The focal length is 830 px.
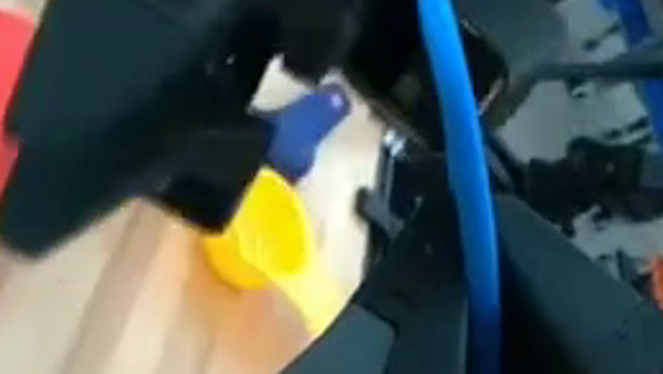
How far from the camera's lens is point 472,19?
0.220 metres

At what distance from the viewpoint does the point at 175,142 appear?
0.688ft

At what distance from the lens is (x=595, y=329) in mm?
68

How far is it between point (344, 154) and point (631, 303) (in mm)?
573

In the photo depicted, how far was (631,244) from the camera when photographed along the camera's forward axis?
3990 mm

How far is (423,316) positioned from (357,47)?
0.165m

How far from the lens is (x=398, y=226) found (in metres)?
0.660

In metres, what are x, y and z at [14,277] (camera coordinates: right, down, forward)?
(-0.132, 0.037, 0.363)

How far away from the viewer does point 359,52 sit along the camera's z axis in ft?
0.761

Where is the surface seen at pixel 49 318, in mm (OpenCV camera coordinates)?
(-119, 55, 370)

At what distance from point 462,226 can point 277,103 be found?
0.501 m

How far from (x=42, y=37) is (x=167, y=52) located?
0.077 ft

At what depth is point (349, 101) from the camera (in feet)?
2.156

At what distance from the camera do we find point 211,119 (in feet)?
0.716

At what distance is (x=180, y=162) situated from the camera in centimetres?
21.7

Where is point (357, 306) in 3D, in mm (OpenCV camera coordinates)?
(2, 10, 73)

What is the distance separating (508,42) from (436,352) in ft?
0.556
